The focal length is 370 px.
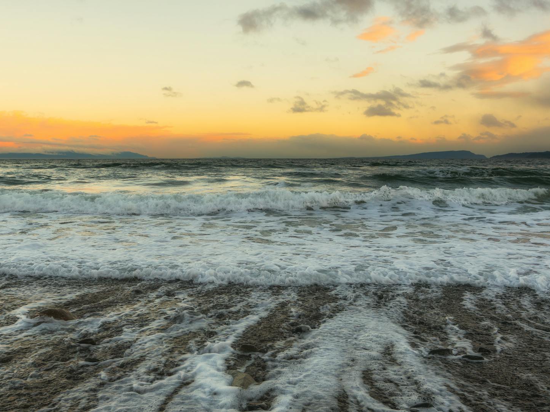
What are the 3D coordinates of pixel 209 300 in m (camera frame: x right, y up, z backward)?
(-0.72, -1.04, -3.99)

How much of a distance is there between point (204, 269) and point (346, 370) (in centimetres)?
269

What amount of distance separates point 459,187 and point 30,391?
64.7 feet

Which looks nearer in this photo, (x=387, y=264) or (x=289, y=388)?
(x=289, y=388)

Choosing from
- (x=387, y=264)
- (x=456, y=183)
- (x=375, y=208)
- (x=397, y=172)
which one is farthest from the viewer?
(x=397, y=172)

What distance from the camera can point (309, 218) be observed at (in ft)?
33.6

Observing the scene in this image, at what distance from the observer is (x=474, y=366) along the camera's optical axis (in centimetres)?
284

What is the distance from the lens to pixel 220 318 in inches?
140

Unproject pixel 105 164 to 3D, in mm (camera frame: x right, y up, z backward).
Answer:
(-17565, 4259, -37048)

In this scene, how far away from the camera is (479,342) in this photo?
3.22 metres

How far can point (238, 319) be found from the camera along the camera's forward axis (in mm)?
3542

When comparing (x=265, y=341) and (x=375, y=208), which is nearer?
(x=265, y=341)

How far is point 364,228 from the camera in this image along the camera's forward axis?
876 centimetres

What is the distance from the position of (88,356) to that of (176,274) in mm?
2102

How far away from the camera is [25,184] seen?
18274mm

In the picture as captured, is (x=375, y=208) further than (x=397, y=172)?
No

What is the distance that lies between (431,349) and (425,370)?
357 mm

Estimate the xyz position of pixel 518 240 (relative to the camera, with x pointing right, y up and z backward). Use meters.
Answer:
(4.68, -0.68, -7.46)

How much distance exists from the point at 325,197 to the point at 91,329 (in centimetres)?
1007

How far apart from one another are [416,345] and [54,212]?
1047cm

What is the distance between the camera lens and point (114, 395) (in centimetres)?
227

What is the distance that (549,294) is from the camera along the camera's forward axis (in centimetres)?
456

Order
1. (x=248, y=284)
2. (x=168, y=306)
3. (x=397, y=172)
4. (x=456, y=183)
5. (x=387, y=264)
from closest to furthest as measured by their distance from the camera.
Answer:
1. (x=168, y=306)
2. (x=248, y=284)
3. (x=387, y=264)
4. (x=456, y=183)
5. (x=397, y=172)
